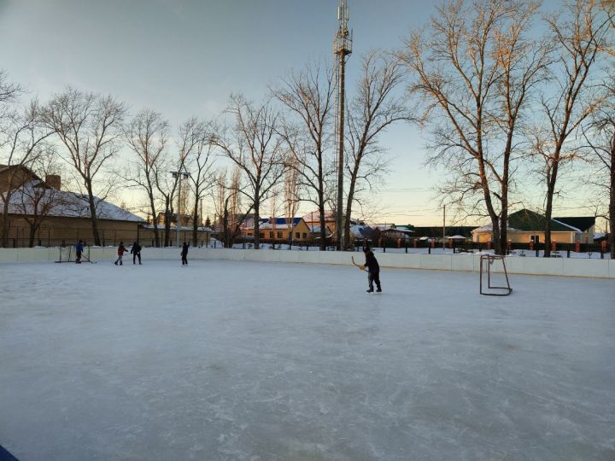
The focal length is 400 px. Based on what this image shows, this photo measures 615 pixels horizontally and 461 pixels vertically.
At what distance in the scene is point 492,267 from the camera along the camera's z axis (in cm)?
2112

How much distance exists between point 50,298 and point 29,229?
102 feet

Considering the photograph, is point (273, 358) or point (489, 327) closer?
point (273, 358)

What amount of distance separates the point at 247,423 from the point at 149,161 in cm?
3860

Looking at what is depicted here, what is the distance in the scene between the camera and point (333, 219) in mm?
42250

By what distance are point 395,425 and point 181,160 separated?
38.7 meters

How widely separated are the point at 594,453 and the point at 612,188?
23334 millimetres

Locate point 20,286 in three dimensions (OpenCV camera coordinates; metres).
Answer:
(-9.83, 1.91, 13.53)

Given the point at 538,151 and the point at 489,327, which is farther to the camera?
the point at 538,151

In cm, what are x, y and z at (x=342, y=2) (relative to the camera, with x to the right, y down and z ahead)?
(240, -1539, 2675)

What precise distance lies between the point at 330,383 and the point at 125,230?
137 ft

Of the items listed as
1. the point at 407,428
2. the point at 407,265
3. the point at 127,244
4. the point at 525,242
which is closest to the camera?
the point at 407,428

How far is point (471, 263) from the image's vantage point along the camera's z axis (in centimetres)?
2134

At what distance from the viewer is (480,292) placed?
12539 millimetres

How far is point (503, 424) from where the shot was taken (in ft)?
11.8

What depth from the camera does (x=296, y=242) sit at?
50.5 meters

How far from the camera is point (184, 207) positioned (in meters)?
64.9

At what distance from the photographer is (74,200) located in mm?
39188

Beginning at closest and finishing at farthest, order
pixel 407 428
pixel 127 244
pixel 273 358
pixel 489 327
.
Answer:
pixel 407 428 → pixel 273 358 → pixel 489 327 → pixel 127 244

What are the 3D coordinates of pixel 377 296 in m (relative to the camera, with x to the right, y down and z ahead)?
(2.12, 2.01, 12.04)

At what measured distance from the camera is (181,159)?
38.9 metres

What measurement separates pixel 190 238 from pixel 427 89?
4247 cm

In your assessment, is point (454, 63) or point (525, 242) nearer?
point (454, 63)
